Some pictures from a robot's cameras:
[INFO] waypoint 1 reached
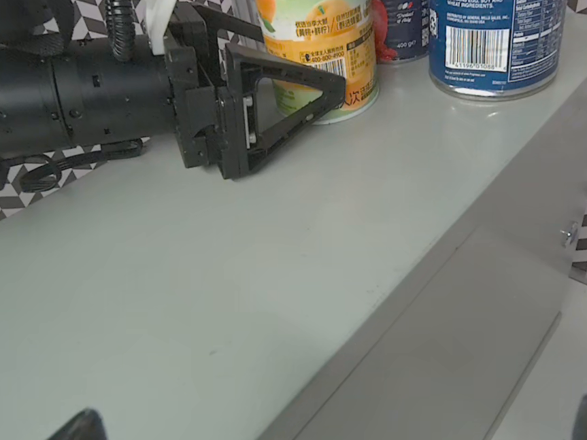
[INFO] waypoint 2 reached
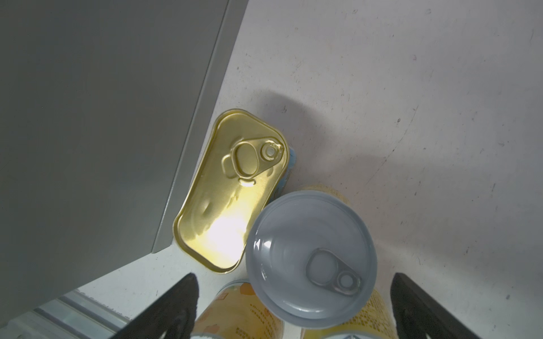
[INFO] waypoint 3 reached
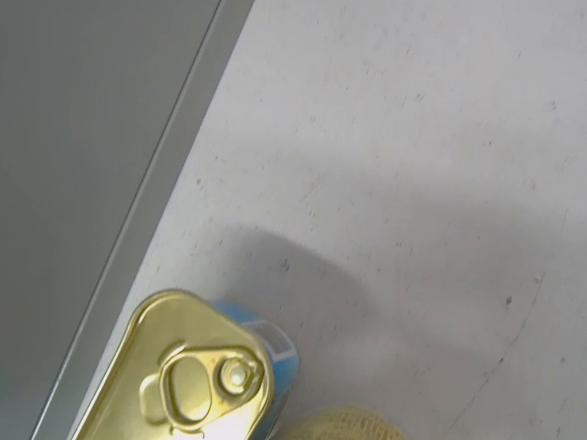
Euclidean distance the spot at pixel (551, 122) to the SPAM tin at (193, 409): 0.173 m
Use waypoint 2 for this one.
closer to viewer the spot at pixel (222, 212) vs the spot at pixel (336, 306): The spot at pixel (336, 306)
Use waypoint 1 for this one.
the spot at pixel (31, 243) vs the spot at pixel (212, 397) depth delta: 0.086 m
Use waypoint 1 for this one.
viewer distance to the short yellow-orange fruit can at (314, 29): 0.257 m
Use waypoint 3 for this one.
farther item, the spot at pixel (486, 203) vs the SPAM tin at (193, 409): The spot at pixel (486, 203)
